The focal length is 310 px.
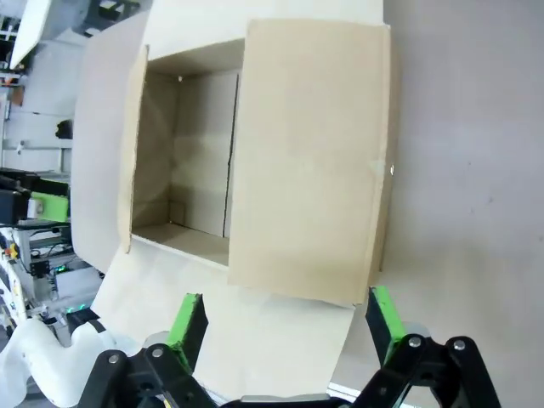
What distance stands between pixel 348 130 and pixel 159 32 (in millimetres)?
310

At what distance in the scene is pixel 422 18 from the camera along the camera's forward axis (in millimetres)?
282

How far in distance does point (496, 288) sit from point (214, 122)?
43.8 centimetres

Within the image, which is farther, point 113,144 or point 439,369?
point 113,144

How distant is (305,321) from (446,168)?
0.219 m

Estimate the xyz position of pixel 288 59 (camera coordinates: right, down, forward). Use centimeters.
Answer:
(1.3, -12.6, 23.3)

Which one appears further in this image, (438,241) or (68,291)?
(68,291)

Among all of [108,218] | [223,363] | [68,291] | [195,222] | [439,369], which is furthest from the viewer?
[68,291]

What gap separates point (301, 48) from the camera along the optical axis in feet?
0.755

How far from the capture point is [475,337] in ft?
0.950

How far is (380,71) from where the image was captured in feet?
0.729

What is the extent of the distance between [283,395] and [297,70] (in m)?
0.281

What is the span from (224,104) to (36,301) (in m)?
2.071

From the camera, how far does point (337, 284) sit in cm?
25.4

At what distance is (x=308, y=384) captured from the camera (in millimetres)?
241

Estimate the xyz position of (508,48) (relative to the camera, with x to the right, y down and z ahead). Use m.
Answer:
(0.266, -0.184, 0.237)

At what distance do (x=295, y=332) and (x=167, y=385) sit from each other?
209 mm

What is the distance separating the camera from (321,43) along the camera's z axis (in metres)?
0.227

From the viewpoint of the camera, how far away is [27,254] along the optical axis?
1.471 meters

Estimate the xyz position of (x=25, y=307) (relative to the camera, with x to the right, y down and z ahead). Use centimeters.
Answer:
(-155.3, 60.3, 141.7)

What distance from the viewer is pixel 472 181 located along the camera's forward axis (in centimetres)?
28.3

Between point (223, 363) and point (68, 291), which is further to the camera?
point (68, 291)

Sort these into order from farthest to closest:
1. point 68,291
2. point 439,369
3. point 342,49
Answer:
point 68,291
point 342,49
point 439,369
